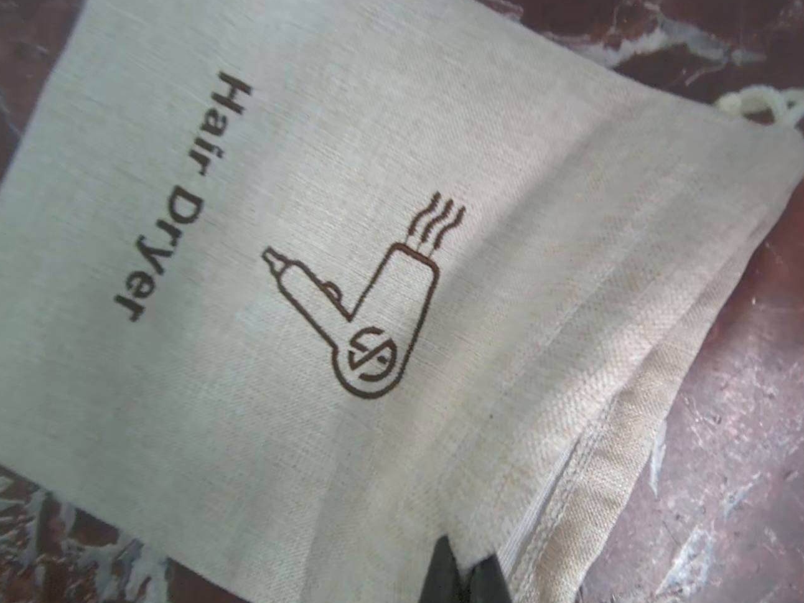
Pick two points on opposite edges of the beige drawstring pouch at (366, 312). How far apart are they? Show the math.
Real size ≈ 25.2 cm
Edges: (22, 142), (648, 451)
Apparent size = √((648 − 22)² + (451 − 142)²) = 698 px
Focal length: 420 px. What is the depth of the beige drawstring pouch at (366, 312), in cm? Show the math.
Distance from the camera = focal length × real size / apparent size = 420 × 25.2 / 698 = 15.2 cm
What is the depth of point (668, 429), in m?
0.145
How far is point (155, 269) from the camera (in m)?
0.153
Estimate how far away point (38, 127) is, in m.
0.157
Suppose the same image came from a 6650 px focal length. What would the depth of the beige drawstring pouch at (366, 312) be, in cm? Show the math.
Distance from the camera = focal length × real size / apparent size = 6650 × 25.2 / 698 = 240.1 cm
